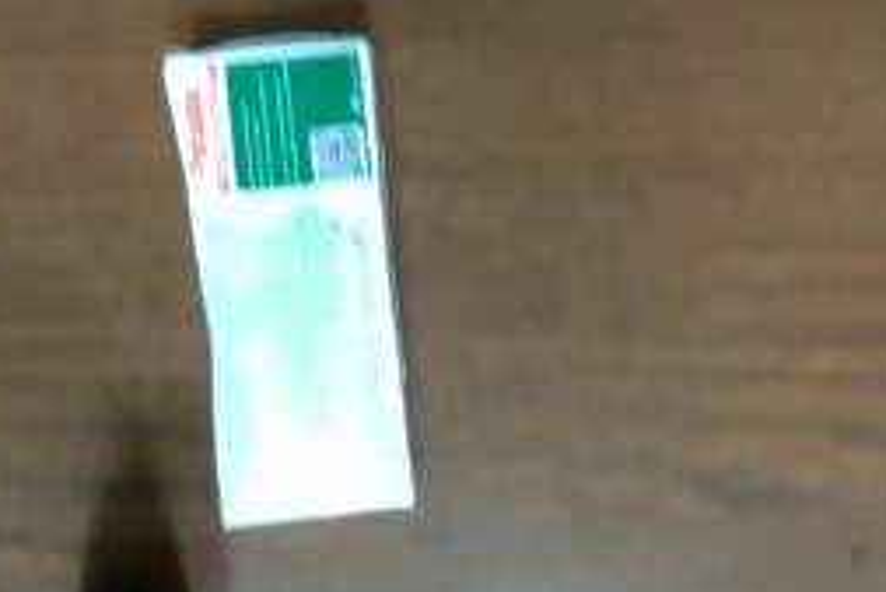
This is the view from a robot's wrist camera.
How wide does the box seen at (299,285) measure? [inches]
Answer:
Close to 1.9in.
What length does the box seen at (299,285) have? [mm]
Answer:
It measures roughly 123mm.
